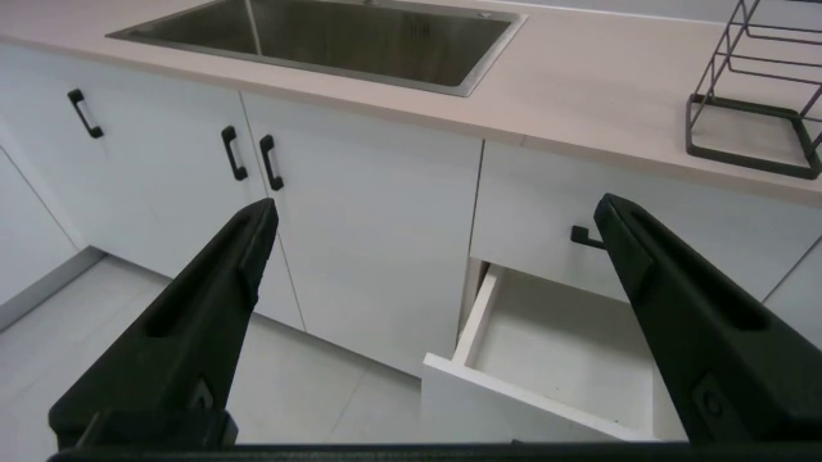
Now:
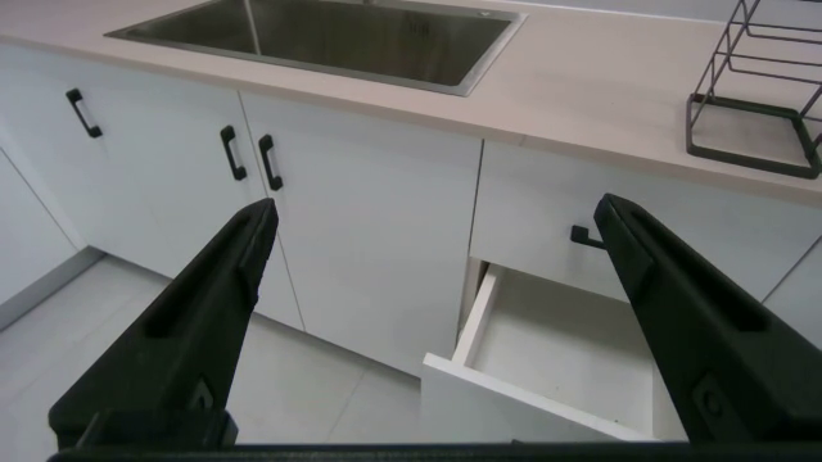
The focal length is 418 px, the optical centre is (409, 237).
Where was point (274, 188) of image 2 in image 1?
[274, 188]
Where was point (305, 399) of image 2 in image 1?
[305, 400]
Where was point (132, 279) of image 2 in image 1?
[133, 279]
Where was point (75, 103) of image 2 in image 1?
[76, 103]
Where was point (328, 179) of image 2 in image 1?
[328, 179]
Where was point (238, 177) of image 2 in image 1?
[239, 178]
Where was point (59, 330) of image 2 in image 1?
[60, 330]
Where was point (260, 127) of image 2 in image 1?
[260, 128]
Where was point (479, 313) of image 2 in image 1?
[479, 314]
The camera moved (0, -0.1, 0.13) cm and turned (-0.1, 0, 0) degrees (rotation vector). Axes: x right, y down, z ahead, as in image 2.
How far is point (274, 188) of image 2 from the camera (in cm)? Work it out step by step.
Same point in image 1: (274, 188)
Lens distortion: small
Without the rotation = (274, 188) rotated by (0.1, 0, 0) degrees = (274, 187)
Parallax in y = 187 - 188 = -1 px, too small to triangulate
Depth by eye ≈ 68.6 cm
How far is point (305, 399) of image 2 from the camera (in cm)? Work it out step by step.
Same point in image 1: (305, 400)
Lens distortion: small
Without the rotation = (305, 400) rotated by (0.1, 0, 0) degrees = (305, 399)
Parallax in x = 305 - 305 = 0 px, too small to triangulate
Depth by eye ≈ 97.7 cm
